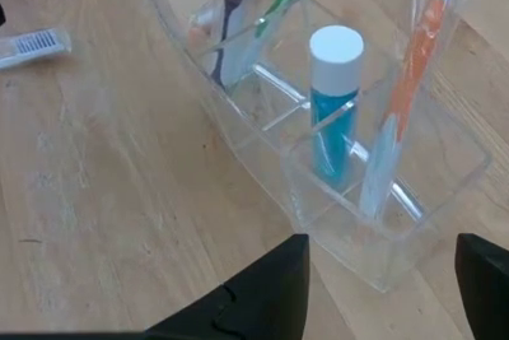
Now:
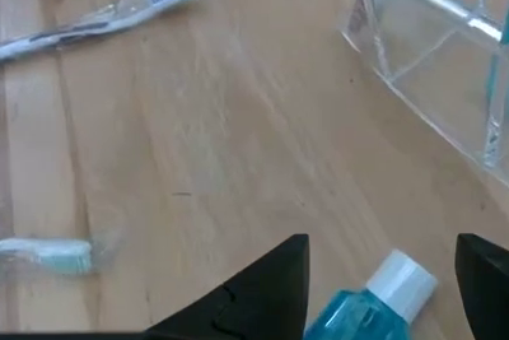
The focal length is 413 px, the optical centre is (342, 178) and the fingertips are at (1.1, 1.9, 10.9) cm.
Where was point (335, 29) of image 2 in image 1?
[195, 96]
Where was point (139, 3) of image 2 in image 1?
[5, 51]
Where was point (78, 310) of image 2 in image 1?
out of view
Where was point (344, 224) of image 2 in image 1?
[183, 272]
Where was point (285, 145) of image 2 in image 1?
[139, 199]
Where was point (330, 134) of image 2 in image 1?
[180, 191]
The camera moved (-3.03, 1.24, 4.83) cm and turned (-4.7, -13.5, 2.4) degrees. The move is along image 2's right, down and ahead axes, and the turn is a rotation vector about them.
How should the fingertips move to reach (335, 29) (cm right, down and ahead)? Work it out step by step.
In image 1: (195, 96)
Lens distortion: small
With the camera's turn undone = (195, 96) rotated by (4.7, 13.5, -2.4) degrees = (292, 70)
Disparity in x = 292 - 335 = -43 px
Pixels from centre = 292 - 342 = -50 px
Depth = (focal length × move right - pixels from centre × move ahead) / disparity = (413 × (-3.03) - (-50) × 4.83) / (-43) = (-1251.39 - (-241.5)) / (-43) = -1009.89 / (-43) = 23.5 cm
Right of the camera = (x - centre x) × depth / focal length = (335 - 342) × 23.5 / 413 = -0.4 cm
Down from the camera = (y - centre y) × depth / focal length = (29 - 178) × 23.5 / 413 = -8.5 cm
Offset = (right, down, depth) - fingertips = (-0.4, -8.5, 23.5) - (1.1, 1.9, 10.9) = (-1.5, -10.4, 12.6) cm
Would closing now pinch that exact spot? no
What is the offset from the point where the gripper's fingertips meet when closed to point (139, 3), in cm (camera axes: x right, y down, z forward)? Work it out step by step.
In image 1: (5, 51)
Lens distortion: small
With the camera's turn undone = (5, 51) rotated by (4.7, 13.5, -2.4) degrees = (132, 45)
Disparity in y = 45 - 3 = 42 px
Pixels from centre = 45 - 178 = -133 px
Depth = (focal length × move down - pixels from centre × move ahead) / disparity = (413 × 1.24 - (-133) × 4.83) / 42 = (512.12 - (-642.39)) / 42 = 1154.51 / 42 = 27.5 cm
Right of the camera ≈ -13.8 cm
Down from the camera ≈ -11.8 cm
Offset = (right, down, depth) - fingertips = (-13.8, -11.8, 27.5) - (1.1, 1.9, 10.9) = (-14.9, -13.7, 16.6) cm
Would closing now pinch that exact spot? no
